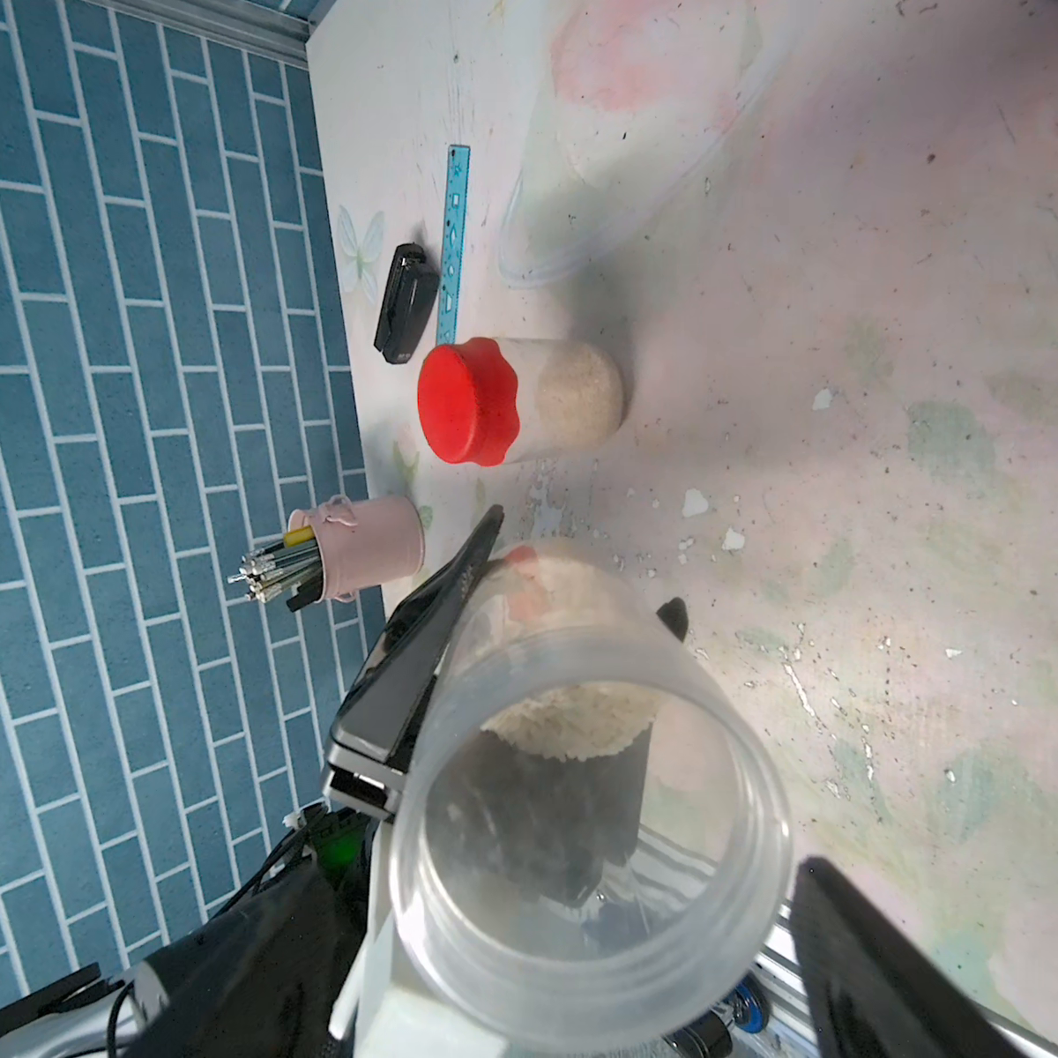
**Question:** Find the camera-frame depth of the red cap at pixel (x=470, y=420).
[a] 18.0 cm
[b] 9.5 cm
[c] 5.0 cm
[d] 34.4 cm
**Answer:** d

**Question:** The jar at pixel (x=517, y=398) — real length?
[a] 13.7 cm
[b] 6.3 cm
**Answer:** a

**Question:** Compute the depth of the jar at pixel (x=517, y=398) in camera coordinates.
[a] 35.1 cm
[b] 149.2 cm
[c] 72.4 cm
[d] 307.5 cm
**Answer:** a

